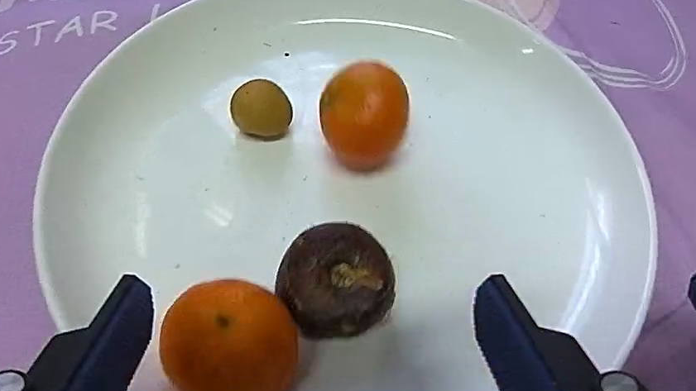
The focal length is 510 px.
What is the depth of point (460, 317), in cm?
18.0
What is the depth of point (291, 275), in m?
0.167
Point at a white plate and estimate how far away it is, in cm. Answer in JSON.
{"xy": [519, 174], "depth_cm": 22.1}
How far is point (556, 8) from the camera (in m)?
0.296
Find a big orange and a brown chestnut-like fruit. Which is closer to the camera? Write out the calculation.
Big orange: at (229, 345), depth ≈ 13.9 cm
Brown chestnut-like fruit: at (335, 274), depth ≈ 16.6 cm
Comparison: 13.9 < 16.6
Closer to the camera: big orange
